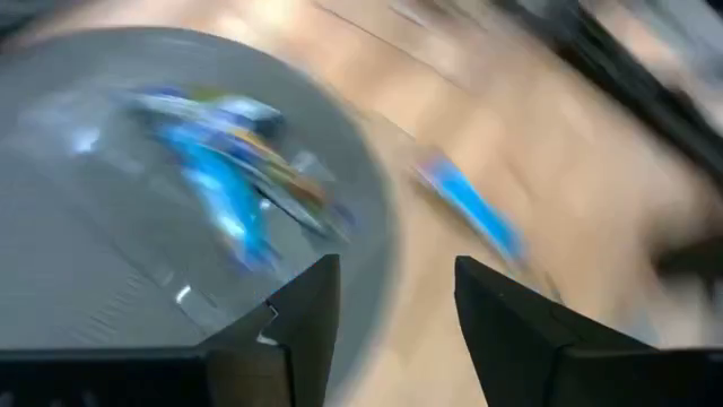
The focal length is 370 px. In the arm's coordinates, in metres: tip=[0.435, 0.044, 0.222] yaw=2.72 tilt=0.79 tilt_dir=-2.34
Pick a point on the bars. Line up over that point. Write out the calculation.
Bars: pixel (227, 192)
Going straight down, the gripper lands at: (293, 322)
Offset right in the image ≈ -0.062 m
Offset up in the image ≈ 0.091 m
Image right, in the arm's axes = (cos(yaw), sin(yaw)) = (cos(2.72), sin(2.72)) = (-0.912, 0.409)
Image up, in the arm's axes = (-sin(yaw), cos(yaw)) = (-0.409, -0.912)
Move = offset right × image right + offset up × image up = -0.062 × (-0.912, 0.409) + 0.091 × (-0.409, -0.912) = (0.019, -0.108) m
New position = tip + move = (0.435, 0.044) + (0.019, -0.108) = (0.454, -0.064) m
Distance to move = √(0.019² + (-0.108)²) = 0.110 m
Lined up before moving (within 0.02 m)? 0.110 ≥ 0.02, so no
